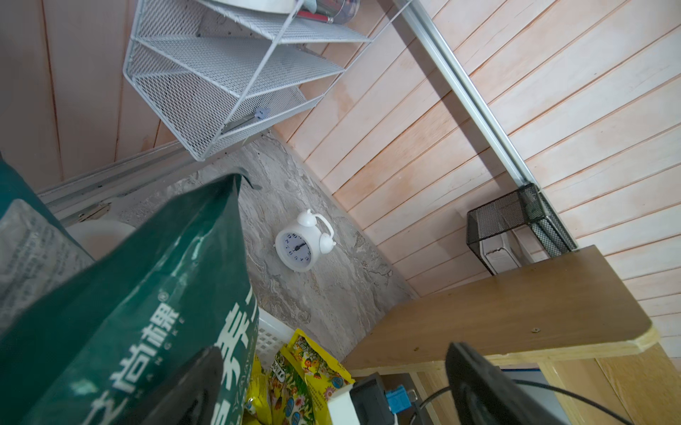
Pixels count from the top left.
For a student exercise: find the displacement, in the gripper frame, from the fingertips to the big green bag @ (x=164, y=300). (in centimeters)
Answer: left: 5.9 cm, then up: 2.7 cm, then back: 0.1 cm
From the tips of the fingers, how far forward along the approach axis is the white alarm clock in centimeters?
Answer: 30.3 cm
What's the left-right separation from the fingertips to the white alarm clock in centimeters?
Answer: left: 6.1 cm
